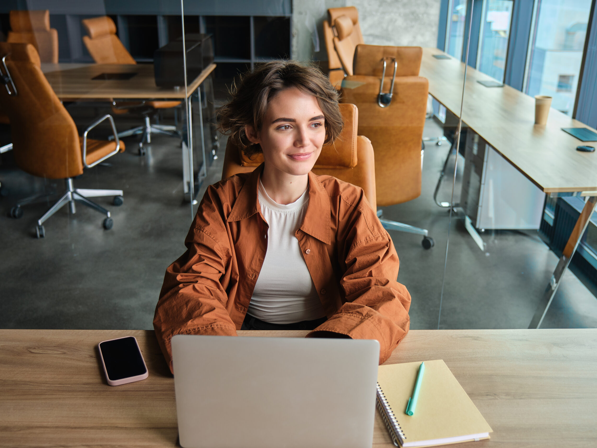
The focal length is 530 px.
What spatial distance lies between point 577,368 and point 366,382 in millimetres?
562

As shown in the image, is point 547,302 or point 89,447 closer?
point 89,447

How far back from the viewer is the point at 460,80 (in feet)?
7.59

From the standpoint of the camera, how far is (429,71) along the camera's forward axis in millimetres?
2296

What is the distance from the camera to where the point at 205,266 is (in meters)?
1.31

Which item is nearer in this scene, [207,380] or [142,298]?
[207,380]

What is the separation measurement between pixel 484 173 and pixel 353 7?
976 mm

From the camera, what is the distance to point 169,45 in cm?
237

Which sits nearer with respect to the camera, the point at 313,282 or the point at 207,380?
the point at 207,380

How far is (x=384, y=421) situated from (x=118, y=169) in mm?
2136

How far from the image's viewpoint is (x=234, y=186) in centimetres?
144

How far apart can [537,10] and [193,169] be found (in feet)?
5.66

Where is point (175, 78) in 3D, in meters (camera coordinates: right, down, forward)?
(-0.57, -0.68, 2.45)

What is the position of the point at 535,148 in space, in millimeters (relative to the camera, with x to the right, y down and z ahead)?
(1038, -331, 2303)

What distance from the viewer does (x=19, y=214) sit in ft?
8.88

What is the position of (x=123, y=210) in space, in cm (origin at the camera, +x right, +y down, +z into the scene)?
(-91, -7, 273)

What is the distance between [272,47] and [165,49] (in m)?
0.49

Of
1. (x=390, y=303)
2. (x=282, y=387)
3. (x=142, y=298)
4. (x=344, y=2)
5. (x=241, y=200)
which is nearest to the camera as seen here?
(x=282, y=387)

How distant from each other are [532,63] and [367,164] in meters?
1.25

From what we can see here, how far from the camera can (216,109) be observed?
2458 mm

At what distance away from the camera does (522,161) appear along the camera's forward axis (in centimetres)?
225

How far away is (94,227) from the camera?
2.77m

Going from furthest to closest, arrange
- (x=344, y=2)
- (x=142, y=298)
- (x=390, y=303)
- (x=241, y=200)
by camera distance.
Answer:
(x=142, y=298), (x=344, y=2), (x=241, y=200), (x=390, y=303)
